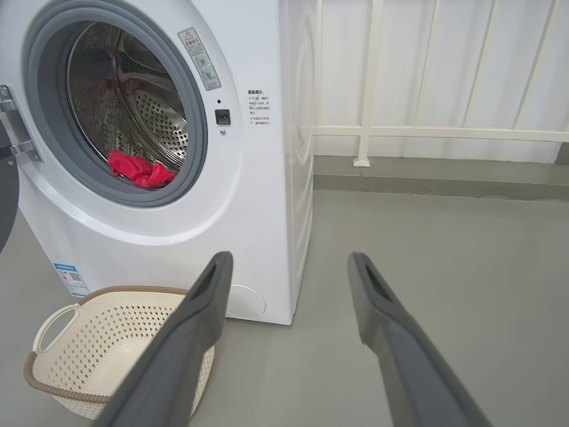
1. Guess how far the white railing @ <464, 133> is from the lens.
124.8cm.
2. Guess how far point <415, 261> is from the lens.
86.9cm.
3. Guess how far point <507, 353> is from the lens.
58.5cm.
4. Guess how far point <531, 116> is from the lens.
120.4cm.
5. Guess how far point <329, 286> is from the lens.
79.2cm.
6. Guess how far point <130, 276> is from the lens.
66.1cm.
